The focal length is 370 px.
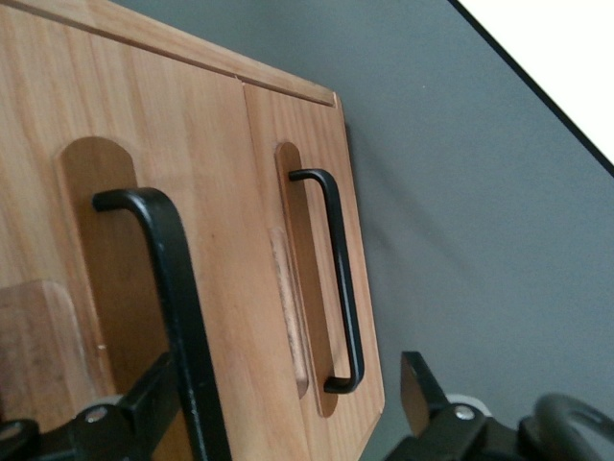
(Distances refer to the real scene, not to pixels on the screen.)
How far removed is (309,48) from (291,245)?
0.766 feet

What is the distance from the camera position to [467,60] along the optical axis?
0.319 metres

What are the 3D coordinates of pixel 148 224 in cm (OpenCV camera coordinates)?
(-5.5, -0.2, 12.5)

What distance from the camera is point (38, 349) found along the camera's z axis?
120 mm

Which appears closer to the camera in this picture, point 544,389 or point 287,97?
point 287,97

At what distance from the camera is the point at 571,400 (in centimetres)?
9.5

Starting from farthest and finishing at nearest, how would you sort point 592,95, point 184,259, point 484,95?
1. point 484,95
2. point 592,95
3. point 184,259

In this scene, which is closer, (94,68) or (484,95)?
(94,68)

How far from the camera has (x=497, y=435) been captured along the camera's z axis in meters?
0.092

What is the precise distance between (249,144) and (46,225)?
134 mm

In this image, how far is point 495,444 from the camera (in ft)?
0.295

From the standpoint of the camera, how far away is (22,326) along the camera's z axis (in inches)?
4.58

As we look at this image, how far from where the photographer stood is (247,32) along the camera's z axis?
41.7 centimetres

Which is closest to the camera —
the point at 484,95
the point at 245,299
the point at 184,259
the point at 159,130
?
the point at 184,259

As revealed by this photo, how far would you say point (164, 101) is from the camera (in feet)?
0.583

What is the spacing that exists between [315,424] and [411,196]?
22.1 centimetres

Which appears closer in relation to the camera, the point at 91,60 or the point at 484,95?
the point at 91,60

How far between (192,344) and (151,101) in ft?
0.369

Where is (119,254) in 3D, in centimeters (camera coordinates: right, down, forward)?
(-7.6, 0.9, 14.5)

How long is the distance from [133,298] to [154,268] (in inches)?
1.27

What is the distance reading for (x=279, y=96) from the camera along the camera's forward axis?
0.910 ft

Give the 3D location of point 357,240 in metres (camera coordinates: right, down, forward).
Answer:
(0.047, 0.010, 0.379)

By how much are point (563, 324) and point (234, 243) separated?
11.56 inches
